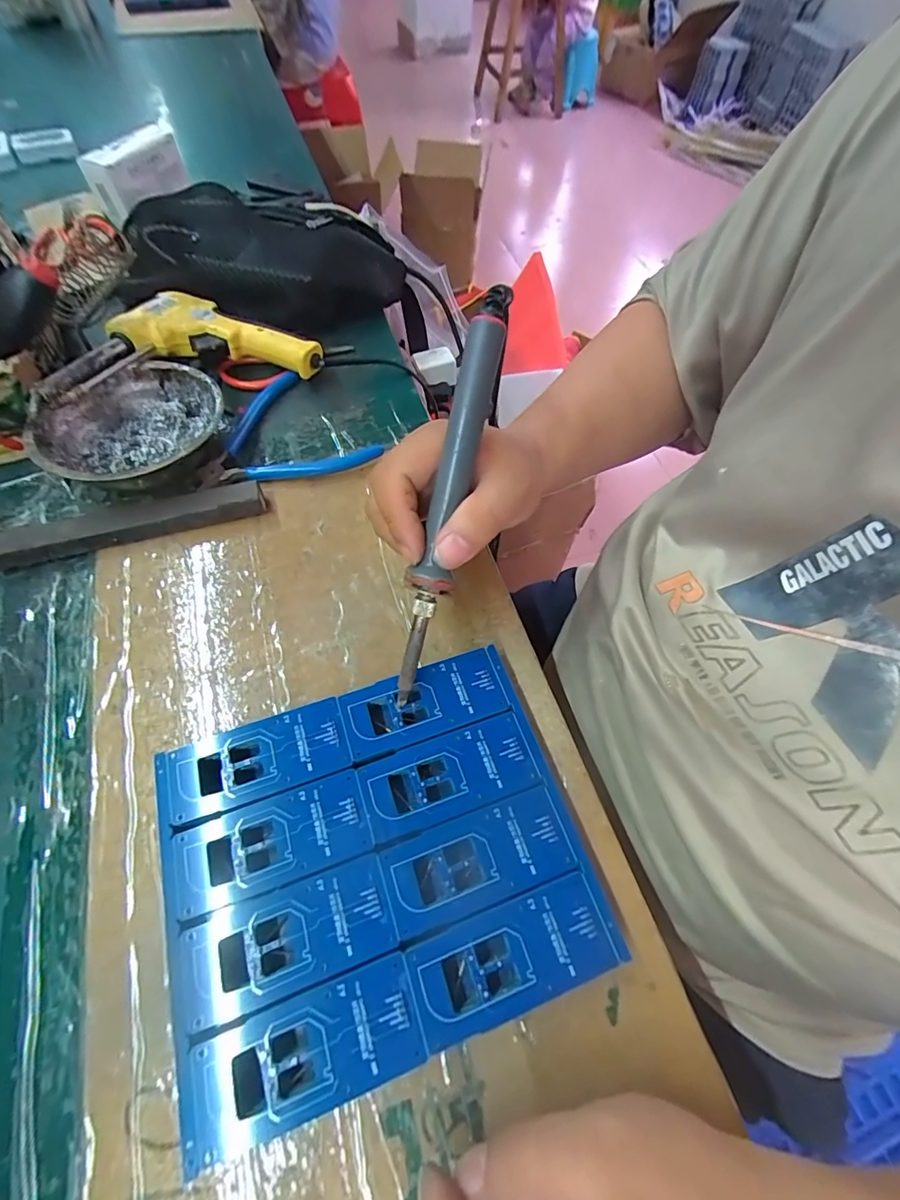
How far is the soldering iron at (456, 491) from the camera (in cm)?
23.9
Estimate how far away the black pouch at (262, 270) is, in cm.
44.8
